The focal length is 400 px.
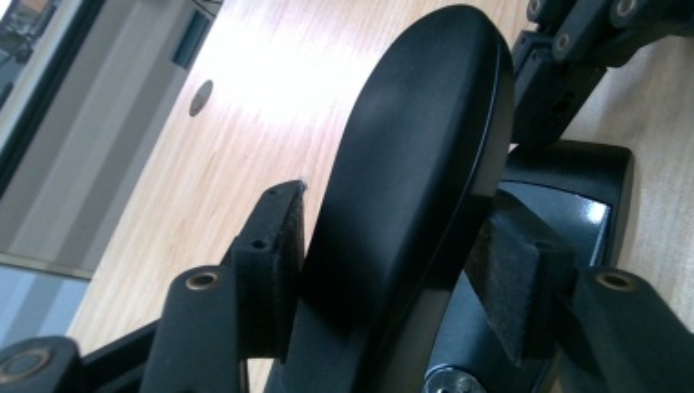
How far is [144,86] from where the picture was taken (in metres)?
1.374

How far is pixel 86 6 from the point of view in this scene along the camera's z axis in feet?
3.220

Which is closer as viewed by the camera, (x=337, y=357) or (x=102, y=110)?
(x=337, y=357)

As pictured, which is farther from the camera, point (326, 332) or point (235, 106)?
point (235, 106)

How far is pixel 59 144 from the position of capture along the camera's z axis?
1.230 m

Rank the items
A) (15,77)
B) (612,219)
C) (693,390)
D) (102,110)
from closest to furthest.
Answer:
(693,390) → (612,219) → (102,110) → (15,77)

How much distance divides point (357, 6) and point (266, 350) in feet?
0.955

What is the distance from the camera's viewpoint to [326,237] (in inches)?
3.36

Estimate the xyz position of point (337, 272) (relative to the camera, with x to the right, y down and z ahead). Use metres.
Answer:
(-0.002, 0.015, 0.081)

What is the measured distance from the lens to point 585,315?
6.1cm

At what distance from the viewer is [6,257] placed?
1.173 metres

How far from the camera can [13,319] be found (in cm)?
117.3

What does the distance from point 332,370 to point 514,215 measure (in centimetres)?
4.8

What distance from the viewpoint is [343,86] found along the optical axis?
283 mm

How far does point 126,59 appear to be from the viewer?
4.317ft

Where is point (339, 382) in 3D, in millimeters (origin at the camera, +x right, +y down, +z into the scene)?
(-1, 35, 74)

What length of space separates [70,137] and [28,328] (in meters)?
0.604

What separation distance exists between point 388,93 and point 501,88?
22 mm

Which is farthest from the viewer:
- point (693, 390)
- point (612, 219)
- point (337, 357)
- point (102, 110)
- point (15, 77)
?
point (15, 77)

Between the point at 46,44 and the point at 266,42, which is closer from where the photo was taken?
the point at 266,42

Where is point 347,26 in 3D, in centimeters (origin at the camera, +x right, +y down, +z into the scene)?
(0.0, -13.3, 30.7)

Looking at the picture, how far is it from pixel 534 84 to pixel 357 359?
10.8 cm

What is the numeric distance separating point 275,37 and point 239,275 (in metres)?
0.363
